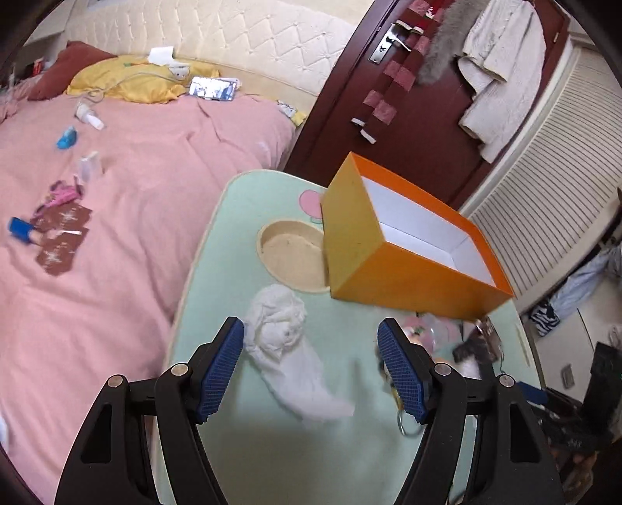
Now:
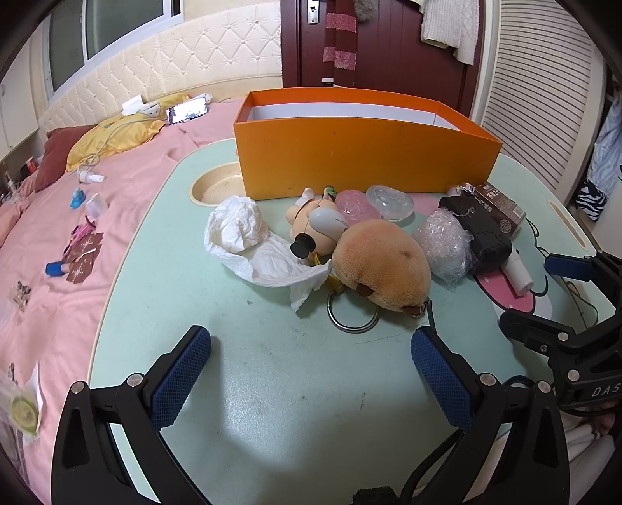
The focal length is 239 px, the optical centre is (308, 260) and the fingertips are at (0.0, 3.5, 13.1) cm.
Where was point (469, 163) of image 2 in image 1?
[484, 302]
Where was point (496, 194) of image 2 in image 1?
[491, 331]
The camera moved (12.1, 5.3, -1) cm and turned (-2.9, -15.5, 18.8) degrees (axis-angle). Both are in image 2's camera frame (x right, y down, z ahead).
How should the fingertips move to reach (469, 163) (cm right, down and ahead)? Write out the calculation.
In image 1: (484, 302)
Lens distortion: too large to triangulate
Depth ≈ 16.2 cm
Right of the camera ≈ 14.0 cm
Down from the camera ≈ -8.5 cm
Offset = (right, down, depth) − fingertips = (14.0, -8.5, 16.2) − (0.0, 3.5, 13.1) = (14.0, -12.0, 3.1) cm
Is that point where the fingertips would close? no
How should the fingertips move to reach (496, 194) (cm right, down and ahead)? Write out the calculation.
In image 1: (491, 331)
Lens distortion: too large to triangulate
Depth ≈ 16.5 cm
Right of the camera ≈ 17.4 cm
Down from the camera ≈ -6.1 cm
Offset = (right, down, depth) − fingertips = (17.4, -6.1, 16.5) − (0.0, 3.5, 13.1) = (17.4, -9.6, 3.4) cm
Is that point where the fingertips would close? no
